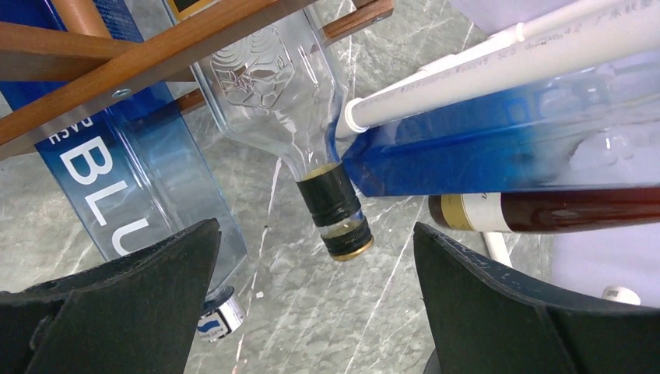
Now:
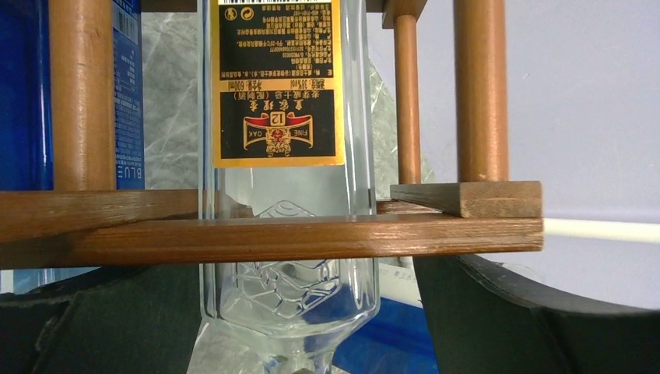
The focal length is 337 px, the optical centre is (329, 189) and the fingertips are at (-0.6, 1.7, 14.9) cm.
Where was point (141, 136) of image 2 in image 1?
[138, 33]
